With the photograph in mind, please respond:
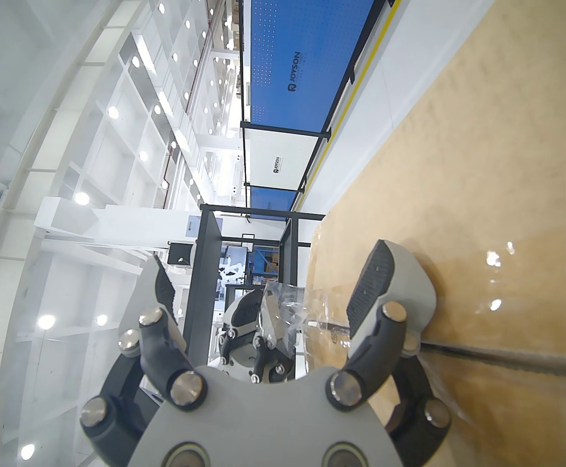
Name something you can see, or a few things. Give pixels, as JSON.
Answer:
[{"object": "clear tape", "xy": [280, 300]}]

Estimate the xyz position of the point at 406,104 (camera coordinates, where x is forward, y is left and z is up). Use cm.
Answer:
(131.2, -80.8, 83.8)

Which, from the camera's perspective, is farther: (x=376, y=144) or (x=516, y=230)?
(x=376, y=144)

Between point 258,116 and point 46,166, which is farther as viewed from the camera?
point 46,166

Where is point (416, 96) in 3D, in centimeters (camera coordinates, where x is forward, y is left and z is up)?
(121.5, -81.4, 82.8)

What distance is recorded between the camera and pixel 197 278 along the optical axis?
0.721 m

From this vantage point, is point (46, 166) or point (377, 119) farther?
point (46, 166)

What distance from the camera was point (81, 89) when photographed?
3.386 meters

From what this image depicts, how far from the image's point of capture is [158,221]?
143.30 inches

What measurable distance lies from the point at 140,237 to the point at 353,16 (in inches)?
157.96

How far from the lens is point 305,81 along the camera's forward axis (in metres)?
2.052

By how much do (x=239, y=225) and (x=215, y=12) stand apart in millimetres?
6640

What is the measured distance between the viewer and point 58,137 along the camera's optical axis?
3190mm

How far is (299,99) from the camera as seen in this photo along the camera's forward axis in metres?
2.223

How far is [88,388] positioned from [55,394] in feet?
2.551

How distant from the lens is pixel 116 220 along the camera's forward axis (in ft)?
11.651

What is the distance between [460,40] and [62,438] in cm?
667.0

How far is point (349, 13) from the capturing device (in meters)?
1.575
